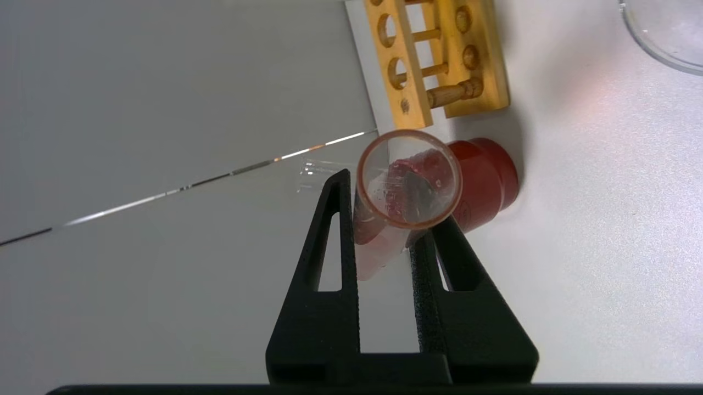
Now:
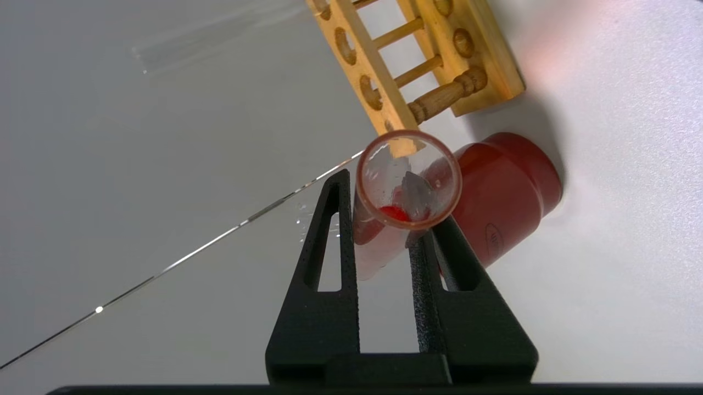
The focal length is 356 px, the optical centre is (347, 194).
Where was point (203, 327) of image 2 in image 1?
[165, 266]
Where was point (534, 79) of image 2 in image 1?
[518, 97]
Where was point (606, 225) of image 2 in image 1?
[545, 223]
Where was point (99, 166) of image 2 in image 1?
[97, 84]
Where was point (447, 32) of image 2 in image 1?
[459, 46]
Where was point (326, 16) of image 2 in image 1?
[376, 2]
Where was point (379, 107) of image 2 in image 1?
[399, 88]
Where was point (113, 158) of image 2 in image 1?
[114, 81]
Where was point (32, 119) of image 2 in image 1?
[36, 19]
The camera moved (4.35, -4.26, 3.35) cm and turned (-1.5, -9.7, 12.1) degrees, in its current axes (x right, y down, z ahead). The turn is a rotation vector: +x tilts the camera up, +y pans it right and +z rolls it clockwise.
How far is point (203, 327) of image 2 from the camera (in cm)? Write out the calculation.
Match in image 1: (165, 266)
Lens distortion: small
Corrected for the turn = (165, 266) rotated by (1.5, 9.7, -12.1) degrees = (252, 280)
Shift in x = 252 - 203 = 49 px
Pixels from centre = 252 - 347 = -95 px
Depth = (focal length × move right - pixels from centre × move ahead) / shift = (356 × 4.35 - (-95) × 3.35) / 49 = (1548.6 - (-318.25)) / 49 = 1866.85 / 49 = 38.1 cm
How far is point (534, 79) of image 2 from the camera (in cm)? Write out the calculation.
Match in image 1: (518, 97)
Lens distortion: small
Corrected for the turn = (518, 97) rotated by (1.5, 9.7, -12.1) degrees = (572, 32)
Shift in y = 32 - 79 = -47 px
Pixels from centre = 32 - 194 = -162 px
Depth = (focal length × move down - pixels from centre × move ahead) / shift = (356 × (-4.26) - (-162) × 3.35) / (-47) = (-1516.56 - (-542.7)) / (-47) = -973.86 / (-47) = 20.7 cm
